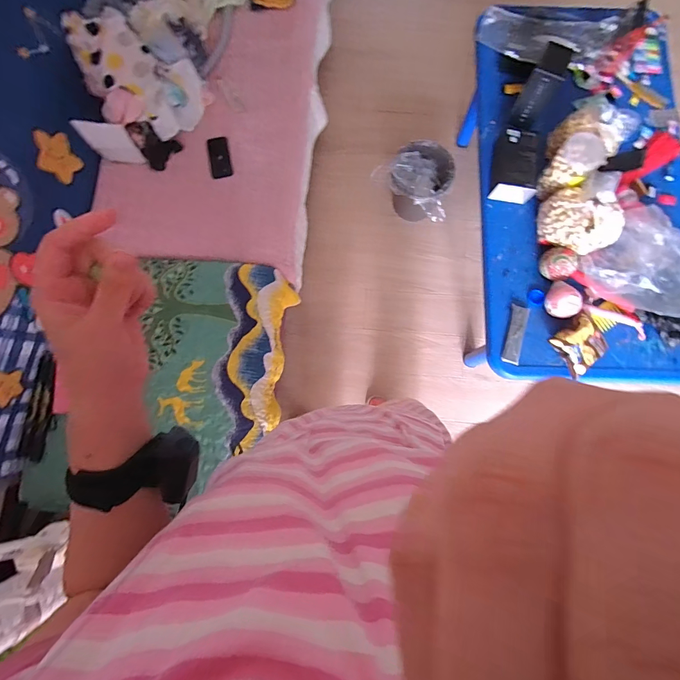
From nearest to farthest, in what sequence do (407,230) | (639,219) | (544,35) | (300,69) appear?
(639,219) < (544,35) < (300,69) < (407,230)

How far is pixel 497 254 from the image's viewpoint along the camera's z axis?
0.977 metres

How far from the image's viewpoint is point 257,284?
1.091 meters

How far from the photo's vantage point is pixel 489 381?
1390 millimetres

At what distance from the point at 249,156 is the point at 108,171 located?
0.427 meters

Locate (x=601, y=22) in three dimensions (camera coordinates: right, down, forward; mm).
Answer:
(709, -864, 922)

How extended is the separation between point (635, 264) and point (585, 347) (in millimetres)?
253

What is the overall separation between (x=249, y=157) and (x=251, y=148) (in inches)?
1.32

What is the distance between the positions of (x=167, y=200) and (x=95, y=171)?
24.0 cm

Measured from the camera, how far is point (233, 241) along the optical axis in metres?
1.159

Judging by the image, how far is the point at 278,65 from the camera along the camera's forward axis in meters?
1.217

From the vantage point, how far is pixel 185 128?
113.1 centimetres

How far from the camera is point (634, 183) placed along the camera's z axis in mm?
979

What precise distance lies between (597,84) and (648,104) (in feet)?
0.557

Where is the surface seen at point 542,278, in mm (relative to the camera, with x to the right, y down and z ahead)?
(546, -168, 944)

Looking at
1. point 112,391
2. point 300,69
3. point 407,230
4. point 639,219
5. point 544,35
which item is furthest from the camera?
point 407,230

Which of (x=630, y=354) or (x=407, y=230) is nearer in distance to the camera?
(x=630, y=354)

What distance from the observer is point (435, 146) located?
126.8 centimetres

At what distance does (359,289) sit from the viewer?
1.417 m

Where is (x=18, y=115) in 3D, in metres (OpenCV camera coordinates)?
(-0.812, -0.572, 0.932)

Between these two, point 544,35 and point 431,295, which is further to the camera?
point 431,295

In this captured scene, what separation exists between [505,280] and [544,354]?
217 millimetres

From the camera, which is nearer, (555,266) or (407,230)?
(555,266)
